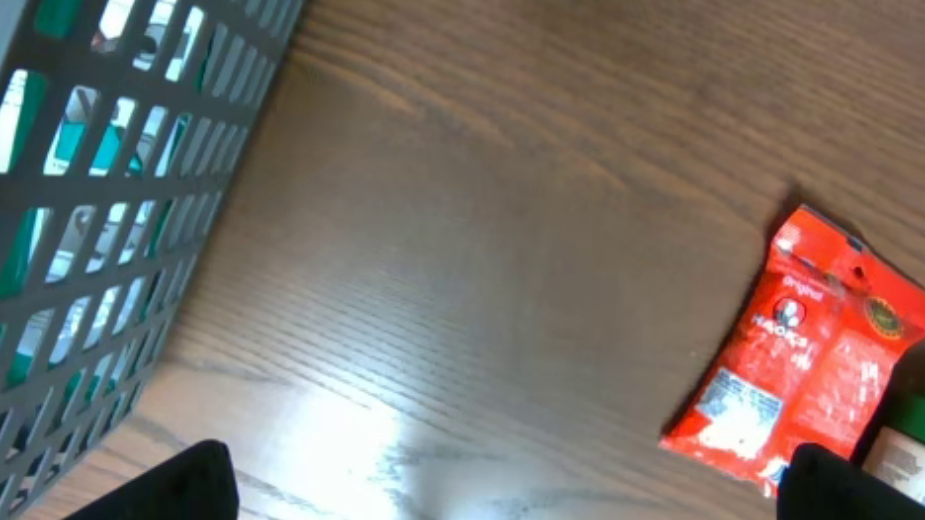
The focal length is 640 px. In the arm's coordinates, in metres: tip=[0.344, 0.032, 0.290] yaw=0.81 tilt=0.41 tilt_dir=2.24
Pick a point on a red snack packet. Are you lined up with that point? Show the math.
Red snack packet: pixel (839, 313)
Spot straight below the gripper: (470, 281)
Offset right in the image ≈ 0.214 m
Offset up in the image ≈ -0.014 m
Image right, in the arm's axes = (cos(yaw), sin(yaw)) = (cos(0.81), sin(0.81)) = (0.689, 0.724)
Image up, in the arm's axes = (-sin(yaw), cos(yaw)) = (-0.724, 0.689)
Move = offset right × image right + offset up × image up = 0.214 × (0.689, 0.724) + (-0.014) × (-0.724, 0.689) = (0.158, 0.145) m
Goal = tip + move = (0.344, 0.032) + (0.158, 0.145) = (0.502, 0.177) m
Length of the move = √(0.158² + 0.145²) = 0.214 m
Lined up (within 0.02 m)? 0.214 ≥ 0.02, so no
